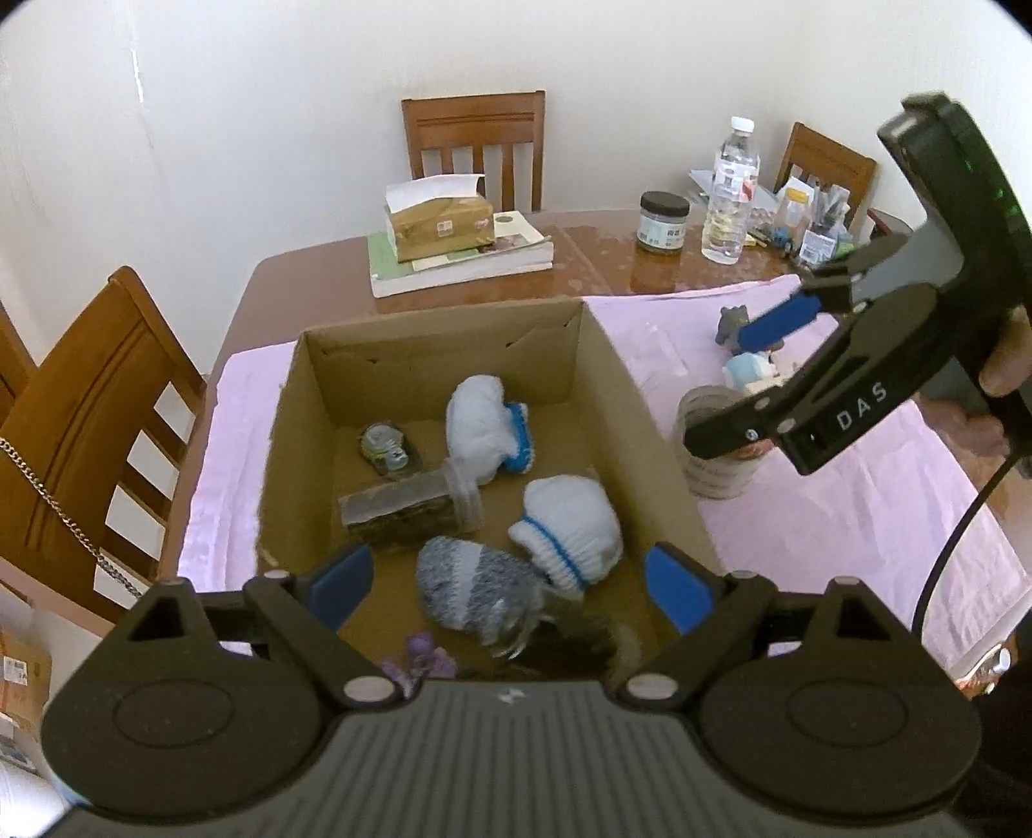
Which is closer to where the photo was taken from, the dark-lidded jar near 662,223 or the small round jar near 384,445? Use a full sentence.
Checking the dark-lidded jar near 662,223 against the small round jar near 384,445, the one with less depth is the small round jar.

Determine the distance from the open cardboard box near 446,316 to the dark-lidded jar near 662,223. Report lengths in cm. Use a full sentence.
distance from the open cardboard box near 446,316 to the dark-lidded jar near 662,223 is roughly 42.4cm

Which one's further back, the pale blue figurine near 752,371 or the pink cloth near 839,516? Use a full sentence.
As for the pale blue figurine near 752,371 and the pink cloth near 839,516, the farther away is the pale blue figurine.

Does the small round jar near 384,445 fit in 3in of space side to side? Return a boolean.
True

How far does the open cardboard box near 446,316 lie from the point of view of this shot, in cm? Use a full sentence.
In this image, the depth of the open cardboard box near 446,316 is roughly 34.4cm.

